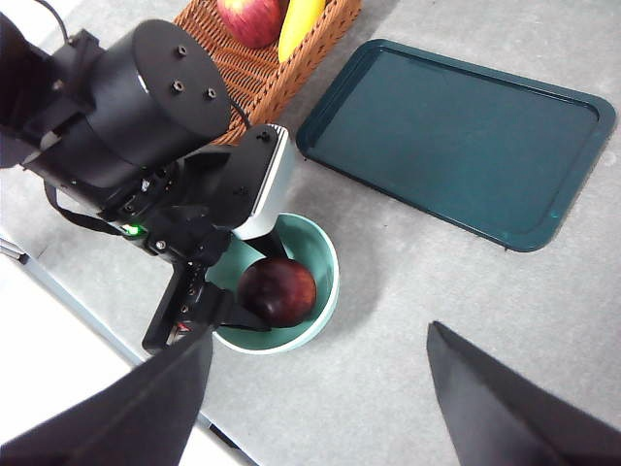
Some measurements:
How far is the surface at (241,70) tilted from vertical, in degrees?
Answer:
90
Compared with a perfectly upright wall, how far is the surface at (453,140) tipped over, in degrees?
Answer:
89
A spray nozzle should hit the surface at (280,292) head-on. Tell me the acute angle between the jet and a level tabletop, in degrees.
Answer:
56
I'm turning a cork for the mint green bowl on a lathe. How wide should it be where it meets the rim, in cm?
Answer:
10
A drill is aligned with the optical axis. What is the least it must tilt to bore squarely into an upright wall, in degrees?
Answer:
60
